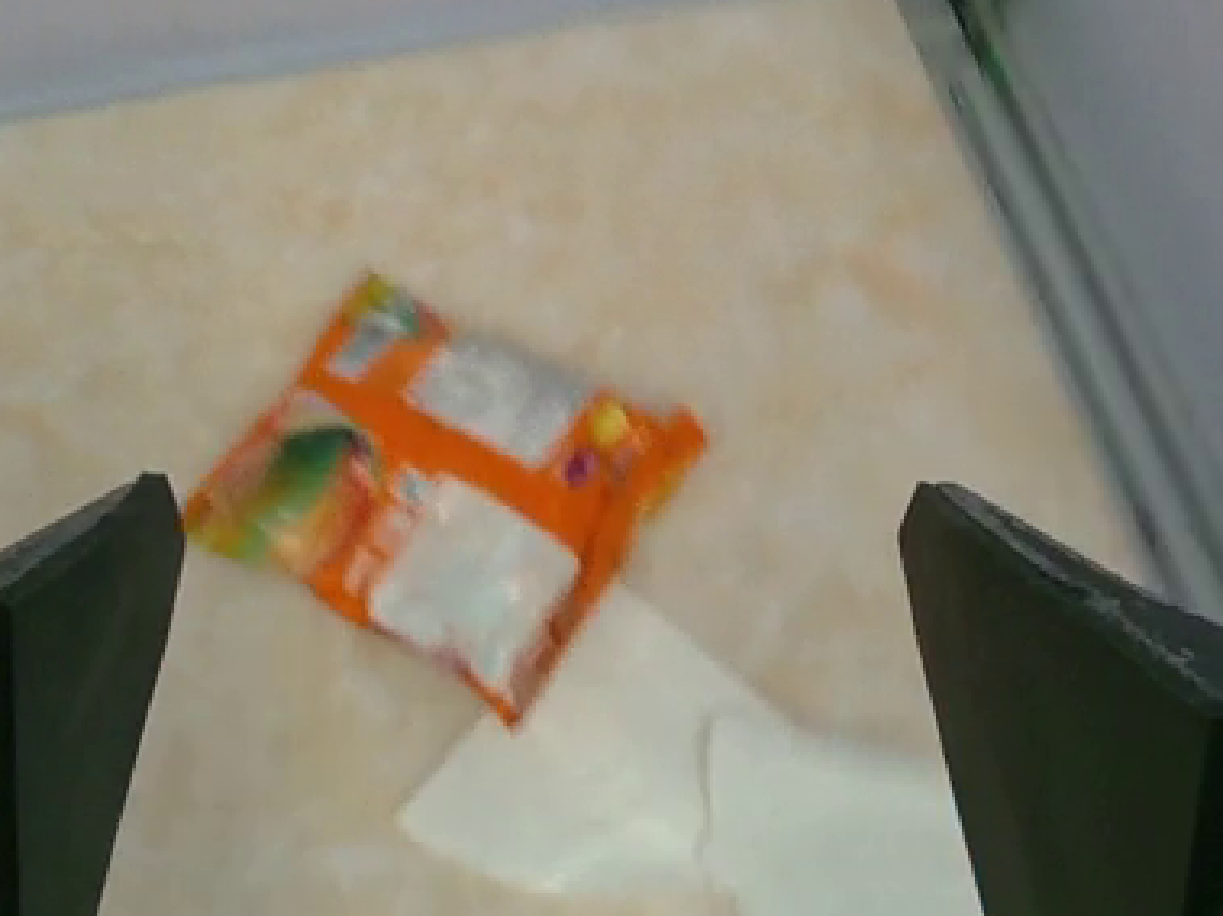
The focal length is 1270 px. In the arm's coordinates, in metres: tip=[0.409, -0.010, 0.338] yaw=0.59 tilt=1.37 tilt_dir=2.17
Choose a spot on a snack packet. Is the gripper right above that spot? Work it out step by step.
Snack packet: at (450, 485)
Spot straight below the gripper: (590, 849)
Gap right in the image ≈ -0.051 m
Gap up in the image ≈ 0.120 m
Image right, in the arm's axes = (cos(yaw), sin(yaw)) = (cos(0.59), sin(0.59)) = (0.831, 0.556)
Image up, in the arm's axes = (-sin(yaw), cos(yaw)) = (-0.556, 0.831)
Move = gap right × image right + gap up × image up = -0.051 × (0.831, 0.556) + 0.120 × (-0.556, 0.831) = (-0.109, 0.071) m
Target = tip + move = (0.409, -0.010) + (-0.109, 0.071) = (0.300, 0.061) m
Distance to move = √((-0.109)² + 0.071²) = 0.130 m
Lined up (within 0.02 m)? 0.130 ≥ 0.02, so no
